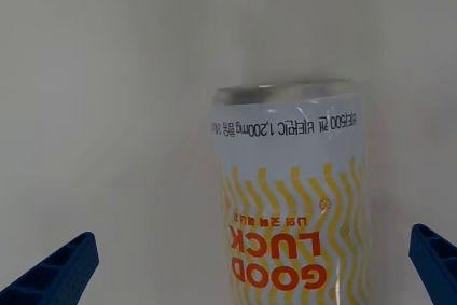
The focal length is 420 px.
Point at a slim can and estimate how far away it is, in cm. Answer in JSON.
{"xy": [299, 269], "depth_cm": 13.0}
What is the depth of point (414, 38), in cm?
15.8
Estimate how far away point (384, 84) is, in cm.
16.2
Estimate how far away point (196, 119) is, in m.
0.18
